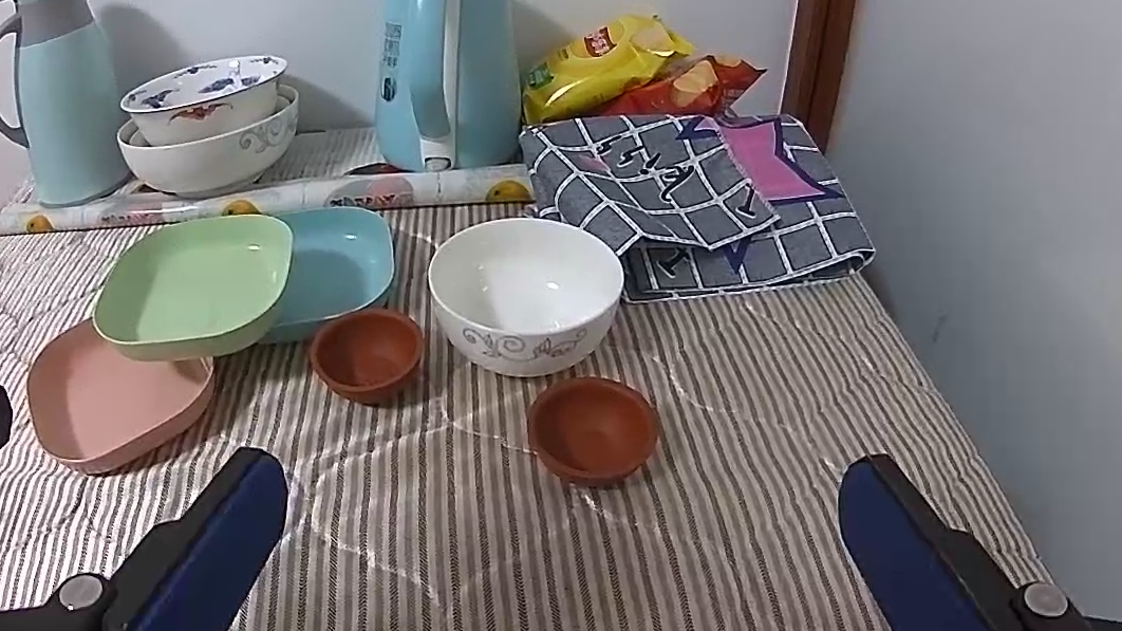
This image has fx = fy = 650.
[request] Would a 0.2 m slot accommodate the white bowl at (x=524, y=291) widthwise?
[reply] yes
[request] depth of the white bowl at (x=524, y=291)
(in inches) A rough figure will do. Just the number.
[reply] 18
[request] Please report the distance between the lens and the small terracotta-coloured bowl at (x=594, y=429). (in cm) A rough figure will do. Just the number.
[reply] 37
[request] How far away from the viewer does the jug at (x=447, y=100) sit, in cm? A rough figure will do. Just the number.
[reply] 56
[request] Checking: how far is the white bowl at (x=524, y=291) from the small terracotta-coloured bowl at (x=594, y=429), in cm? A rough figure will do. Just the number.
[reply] 12
